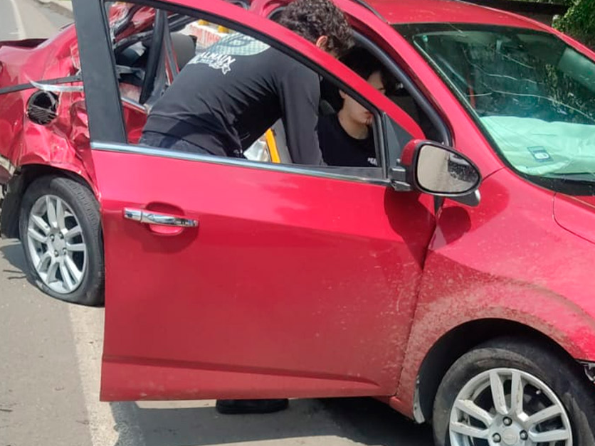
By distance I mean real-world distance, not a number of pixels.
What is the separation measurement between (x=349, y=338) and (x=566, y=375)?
2.61 ft

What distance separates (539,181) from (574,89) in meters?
1.01

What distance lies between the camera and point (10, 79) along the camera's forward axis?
625cm

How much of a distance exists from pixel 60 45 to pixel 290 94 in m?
2.61

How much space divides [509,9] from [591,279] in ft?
8.74

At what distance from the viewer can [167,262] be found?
11.5 ft

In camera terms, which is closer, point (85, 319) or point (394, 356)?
point (394, 356)

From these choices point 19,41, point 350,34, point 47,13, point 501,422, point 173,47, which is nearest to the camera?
point 501,422

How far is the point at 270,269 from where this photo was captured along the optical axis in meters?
3.56

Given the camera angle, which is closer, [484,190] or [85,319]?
[484,190]

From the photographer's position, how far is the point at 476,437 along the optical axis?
11.7 feet

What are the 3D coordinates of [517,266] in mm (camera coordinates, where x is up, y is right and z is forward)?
(-148, 752, 3382)

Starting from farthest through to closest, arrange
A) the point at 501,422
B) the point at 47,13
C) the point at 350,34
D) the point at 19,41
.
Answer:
the point at 47,13, the point at 19,41, the point at 350,34, the point at 501,422

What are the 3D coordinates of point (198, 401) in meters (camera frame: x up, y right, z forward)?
(-0.80, -0.44, 4.42)

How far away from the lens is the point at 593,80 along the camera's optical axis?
15.0 feet

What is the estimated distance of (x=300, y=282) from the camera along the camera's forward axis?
11.7ft

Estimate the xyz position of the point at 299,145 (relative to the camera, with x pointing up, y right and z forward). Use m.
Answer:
(0.30, 0.01, 3.88)

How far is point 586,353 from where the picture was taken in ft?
10.4

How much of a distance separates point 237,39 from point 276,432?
1637mm

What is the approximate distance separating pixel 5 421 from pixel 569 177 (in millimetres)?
2492

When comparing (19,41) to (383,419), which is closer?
(383,419)

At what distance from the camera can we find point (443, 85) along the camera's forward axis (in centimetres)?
401

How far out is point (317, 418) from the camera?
4319 mm
